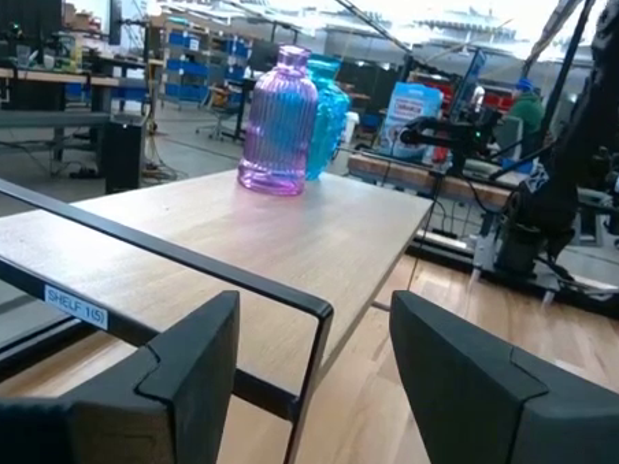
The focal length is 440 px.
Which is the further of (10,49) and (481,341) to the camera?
(10,49)

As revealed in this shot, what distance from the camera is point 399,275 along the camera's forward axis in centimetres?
67.4

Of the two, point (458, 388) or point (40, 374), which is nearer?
point (458, 388)

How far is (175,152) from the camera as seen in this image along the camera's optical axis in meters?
4.86

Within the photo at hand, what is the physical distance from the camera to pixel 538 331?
58.8cm

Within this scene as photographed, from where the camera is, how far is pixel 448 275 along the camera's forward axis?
0.71 metres

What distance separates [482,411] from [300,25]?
5183 mm

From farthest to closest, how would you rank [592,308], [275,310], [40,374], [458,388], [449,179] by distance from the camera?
[449,179] > [592,308] > [40,374] > [275,310] > [458,388]

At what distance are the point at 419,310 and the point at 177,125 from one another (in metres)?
5.70

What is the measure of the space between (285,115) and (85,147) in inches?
149.49

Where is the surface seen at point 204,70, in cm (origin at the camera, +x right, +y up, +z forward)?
(-120.8, 185.7, 502.8)

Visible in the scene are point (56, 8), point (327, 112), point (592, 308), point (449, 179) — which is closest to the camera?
point (327, 112)

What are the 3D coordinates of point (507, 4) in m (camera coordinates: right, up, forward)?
(2.078, 2.398, 4.792)

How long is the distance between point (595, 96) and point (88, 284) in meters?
0.64

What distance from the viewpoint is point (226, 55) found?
16.260 ft

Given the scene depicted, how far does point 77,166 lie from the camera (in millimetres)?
3561

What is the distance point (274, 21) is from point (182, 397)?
202.20 inches

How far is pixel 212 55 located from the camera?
4891 mm

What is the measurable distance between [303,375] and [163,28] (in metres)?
4.80

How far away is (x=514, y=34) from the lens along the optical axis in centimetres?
496.0

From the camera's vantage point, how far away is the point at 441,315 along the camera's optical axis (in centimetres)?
9.0

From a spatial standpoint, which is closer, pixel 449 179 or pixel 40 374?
pixel 40 374

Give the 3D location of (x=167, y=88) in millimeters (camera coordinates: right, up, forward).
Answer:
(-1623, 1643, 4971)
